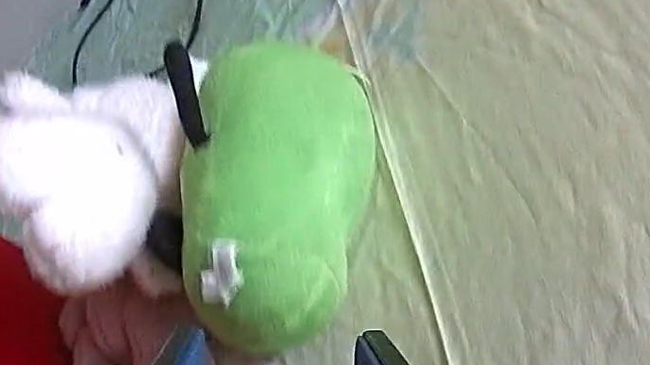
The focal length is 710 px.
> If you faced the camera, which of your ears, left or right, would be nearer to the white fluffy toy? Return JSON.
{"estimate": "right"}
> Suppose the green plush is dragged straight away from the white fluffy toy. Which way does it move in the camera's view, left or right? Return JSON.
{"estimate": "right"}
